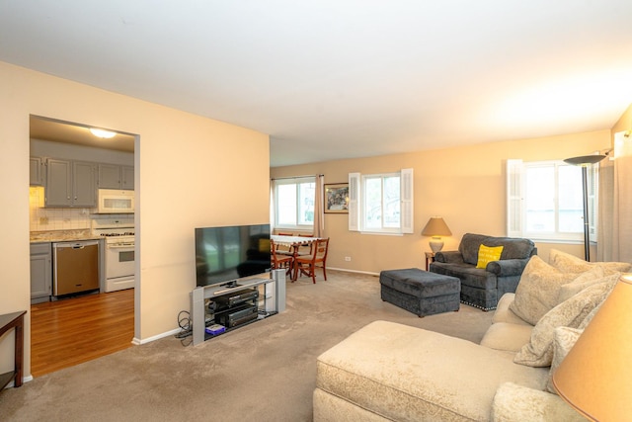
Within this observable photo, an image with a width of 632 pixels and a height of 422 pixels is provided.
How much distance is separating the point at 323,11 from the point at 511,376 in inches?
84.1

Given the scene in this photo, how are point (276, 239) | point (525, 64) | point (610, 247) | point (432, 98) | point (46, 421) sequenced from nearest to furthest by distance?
point (46, 421)
point (525, 64)
point (432, 98)
point (610, 247)
point (276, 239)

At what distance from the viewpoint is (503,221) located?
534 cm

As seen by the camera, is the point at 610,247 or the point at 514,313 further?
the point at 610,247

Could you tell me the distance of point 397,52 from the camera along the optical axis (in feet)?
7.60

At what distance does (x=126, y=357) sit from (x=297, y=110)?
9.88 ft

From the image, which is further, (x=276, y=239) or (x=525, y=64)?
(x=276, y=239)

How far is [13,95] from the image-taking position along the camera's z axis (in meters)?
2.51

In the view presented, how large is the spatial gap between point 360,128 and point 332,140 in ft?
2.70

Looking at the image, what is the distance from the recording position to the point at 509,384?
4.22 feet

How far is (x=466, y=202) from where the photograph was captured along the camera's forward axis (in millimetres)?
5688

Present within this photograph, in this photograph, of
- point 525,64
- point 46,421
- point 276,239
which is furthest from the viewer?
point 276,239

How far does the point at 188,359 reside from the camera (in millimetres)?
2945

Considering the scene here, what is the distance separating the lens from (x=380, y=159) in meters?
6.65

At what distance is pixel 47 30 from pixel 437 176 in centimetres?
560

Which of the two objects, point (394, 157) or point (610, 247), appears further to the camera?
point (394, 157)

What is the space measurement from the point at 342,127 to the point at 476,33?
8.10 feet

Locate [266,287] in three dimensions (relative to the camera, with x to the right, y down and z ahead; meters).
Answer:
(-0.66, 1.01, 4.26)

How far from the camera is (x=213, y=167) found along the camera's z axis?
4016 mm

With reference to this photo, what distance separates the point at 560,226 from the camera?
16.4ft

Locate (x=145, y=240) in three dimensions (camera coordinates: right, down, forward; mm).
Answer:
(-1753, 305, 3303)

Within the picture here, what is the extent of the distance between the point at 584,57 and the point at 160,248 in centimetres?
411

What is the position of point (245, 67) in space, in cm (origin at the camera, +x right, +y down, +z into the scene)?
(-56, -114, 255)
